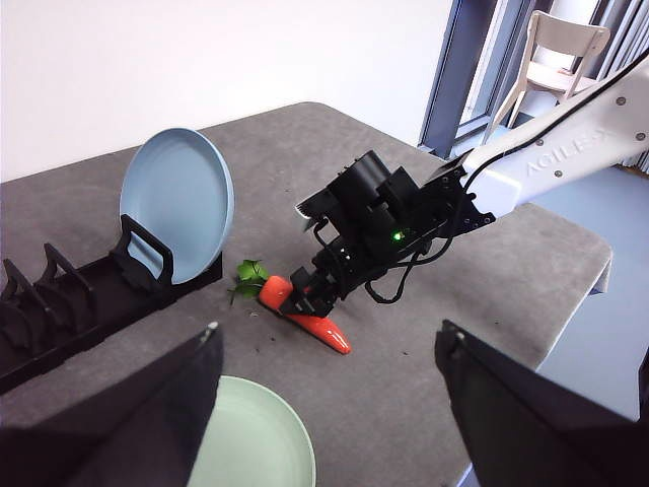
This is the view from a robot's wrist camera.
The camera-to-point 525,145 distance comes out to 42.7 centimetres.
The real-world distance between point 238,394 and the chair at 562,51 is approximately 295.0 centimetres.
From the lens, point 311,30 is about 111.6 centimetres away.
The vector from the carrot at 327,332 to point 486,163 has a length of 27.1 centimetres.
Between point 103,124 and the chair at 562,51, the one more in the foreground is point 103,124.
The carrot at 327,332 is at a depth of 56.6 centimetres.
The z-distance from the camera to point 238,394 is 48.4 centimetres.
